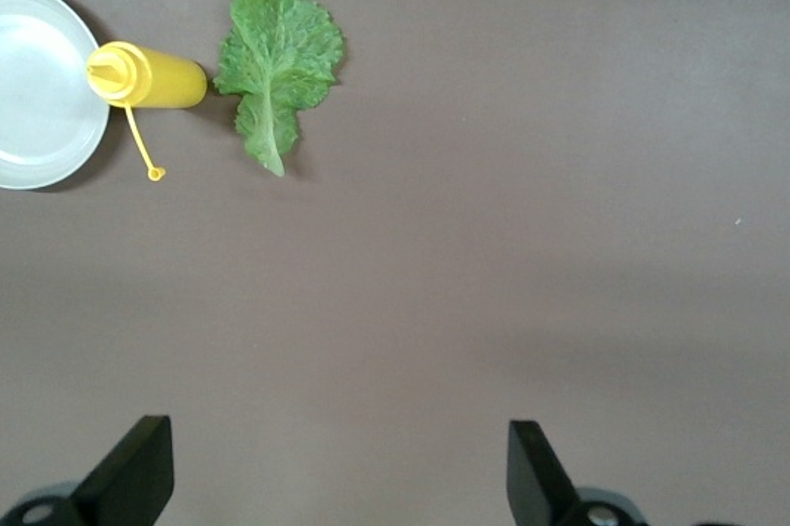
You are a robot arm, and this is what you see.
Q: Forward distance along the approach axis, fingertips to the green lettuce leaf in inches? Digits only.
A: 15.6
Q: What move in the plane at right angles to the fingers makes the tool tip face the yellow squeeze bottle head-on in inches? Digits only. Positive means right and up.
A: (-6.4, +5.6)
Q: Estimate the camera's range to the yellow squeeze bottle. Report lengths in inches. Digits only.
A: 17.7
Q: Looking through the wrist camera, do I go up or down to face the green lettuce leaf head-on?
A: up
